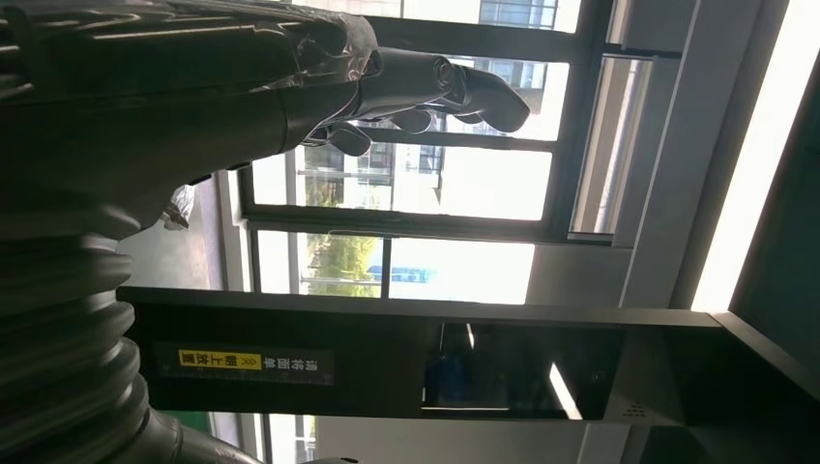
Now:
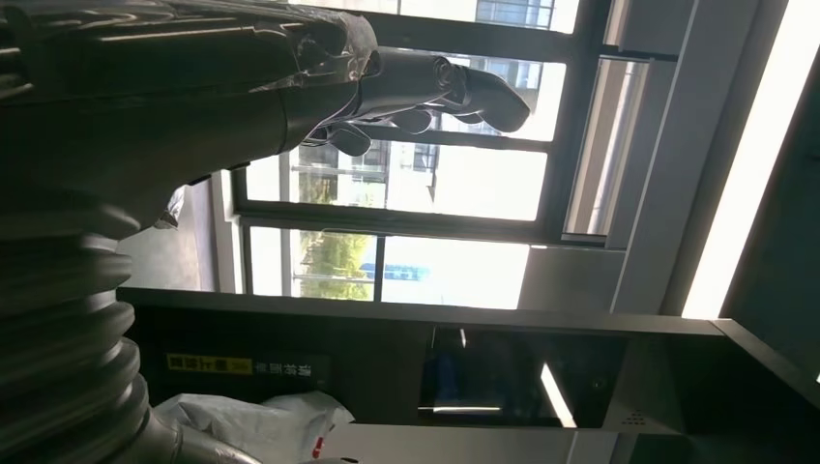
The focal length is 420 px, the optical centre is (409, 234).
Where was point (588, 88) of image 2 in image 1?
[592, 87]
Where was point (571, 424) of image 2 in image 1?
[577, 416]
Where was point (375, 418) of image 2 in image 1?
[379, 411]
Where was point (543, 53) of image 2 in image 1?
[547, 53]
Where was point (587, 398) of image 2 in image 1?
[587, 390]
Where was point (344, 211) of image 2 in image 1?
[350, 213]
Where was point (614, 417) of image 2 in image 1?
[614, 408]
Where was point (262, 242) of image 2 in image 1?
[270, 246]
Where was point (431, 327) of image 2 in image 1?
[439, 322]
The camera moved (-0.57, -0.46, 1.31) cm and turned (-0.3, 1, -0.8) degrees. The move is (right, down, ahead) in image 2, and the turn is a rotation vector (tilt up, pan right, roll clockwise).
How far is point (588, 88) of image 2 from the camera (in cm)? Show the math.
Match in image 1: (592, 87)
Lens distortion: small
With the camera's turn undone = (592, 87) rotated by (0.3, -1, 0.8) degrees = (586, 88)
Shift in x = 586 - 588 = -2 px, too small to triangulate
Estimated depth ≈ 233.6 cm
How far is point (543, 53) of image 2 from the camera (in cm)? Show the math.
Match in image 1: (547, 53)
Lens distortion: small
With the camera's turn undone = (547, 53) rotated by (0.3, -1, 0.8) degrees = (542, 53)
Shift in x = 542 - 543 = -1 px, too small to triangulate
Estimated depth ≈ 230.0 cm
